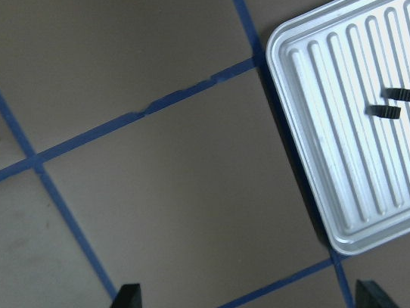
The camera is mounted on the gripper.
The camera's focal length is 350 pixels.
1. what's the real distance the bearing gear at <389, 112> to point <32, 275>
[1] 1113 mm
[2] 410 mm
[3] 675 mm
[2]
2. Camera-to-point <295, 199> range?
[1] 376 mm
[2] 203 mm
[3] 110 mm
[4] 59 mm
[1]
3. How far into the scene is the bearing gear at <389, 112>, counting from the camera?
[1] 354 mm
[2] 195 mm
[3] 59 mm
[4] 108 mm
[1]
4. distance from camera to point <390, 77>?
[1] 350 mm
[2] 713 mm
[1]
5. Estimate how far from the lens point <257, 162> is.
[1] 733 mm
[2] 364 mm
[2]
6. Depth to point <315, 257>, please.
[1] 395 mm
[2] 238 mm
[1]
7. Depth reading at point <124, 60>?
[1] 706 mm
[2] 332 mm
[2]
